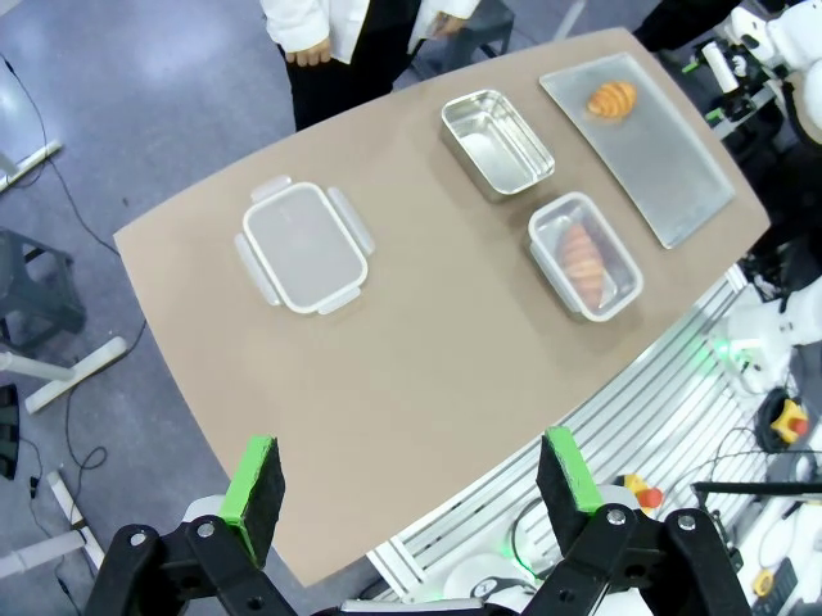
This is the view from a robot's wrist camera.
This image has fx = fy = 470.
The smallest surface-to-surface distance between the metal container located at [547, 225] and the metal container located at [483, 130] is 4.2 cm.
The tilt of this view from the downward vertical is 17 degrees.
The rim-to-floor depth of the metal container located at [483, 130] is 5.2 cm.
